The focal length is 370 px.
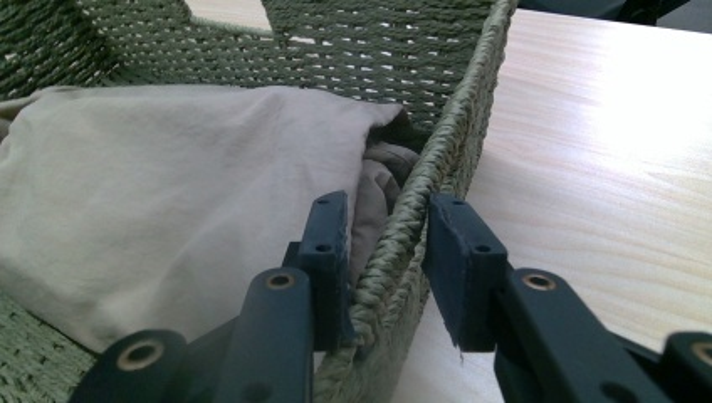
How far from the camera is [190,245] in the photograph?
0.167 m

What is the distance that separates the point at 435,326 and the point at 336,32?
0.615ft

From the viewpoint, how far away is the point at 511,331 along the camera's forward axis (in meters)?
0.067

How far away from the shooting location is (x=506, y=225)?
22.2cm

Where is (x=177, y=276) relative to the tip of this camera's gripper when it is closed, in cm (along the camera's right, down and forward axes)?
(-8.9, 2.7, 5.1)

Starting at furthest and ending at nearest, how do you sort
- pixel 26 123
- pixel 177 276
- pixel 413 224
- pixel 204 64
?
pixel 204 64 > pixel 26 123 > pixel 177 276 > pixel 413 224

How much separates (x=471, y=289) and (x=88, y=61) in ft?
1.319

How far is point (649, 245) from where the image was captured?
8.00 inches

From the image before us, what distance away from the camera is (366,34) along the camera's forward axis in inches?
8.85

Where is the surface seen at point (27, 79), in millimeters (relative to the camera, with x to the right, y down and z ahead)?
(-275, -102, 305)

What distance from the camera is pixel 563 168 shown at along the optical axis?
240 mm

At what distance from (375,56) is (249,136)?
0.096 meters

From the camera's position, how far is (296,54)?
25.5cm

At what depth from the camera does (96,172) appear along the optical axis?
20.8cm

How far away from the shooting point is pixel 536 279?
71 millimetres

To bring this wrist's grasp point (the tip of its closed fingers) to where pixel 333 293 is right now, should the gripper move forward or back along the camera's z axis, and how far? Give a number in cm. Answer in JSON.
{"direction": "back", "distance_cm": 3.9}

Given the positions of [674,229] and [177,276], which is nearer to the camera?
[177,276]

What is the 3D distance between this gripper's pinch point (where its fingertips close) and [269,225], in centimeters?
7.0

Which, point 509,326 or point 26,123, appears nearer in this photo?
point 509,326

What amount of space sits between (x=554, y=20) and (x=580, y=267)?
9.86 inches

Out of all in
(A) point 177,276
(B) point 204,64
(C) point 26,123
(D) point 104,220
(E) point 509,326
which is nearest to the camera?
(E) point 509,326

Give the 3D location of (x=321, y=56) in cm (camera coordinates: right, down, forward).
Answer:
(-2.3, -9.8, 24.8)

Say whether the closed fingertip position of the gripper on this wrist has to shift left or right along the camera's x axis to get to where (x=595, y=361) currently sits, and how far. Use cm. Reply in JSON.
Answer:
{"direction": "right", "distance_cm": 2.5}

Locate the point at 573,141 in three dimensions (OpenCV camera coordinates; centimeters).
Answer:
(15.1, -4.1, 25.2)

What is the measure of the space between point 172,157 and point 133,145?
32 mm

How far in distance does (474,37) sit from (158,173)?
0.617 ft

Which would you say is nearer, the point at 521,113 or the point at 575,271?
the point at 575,271
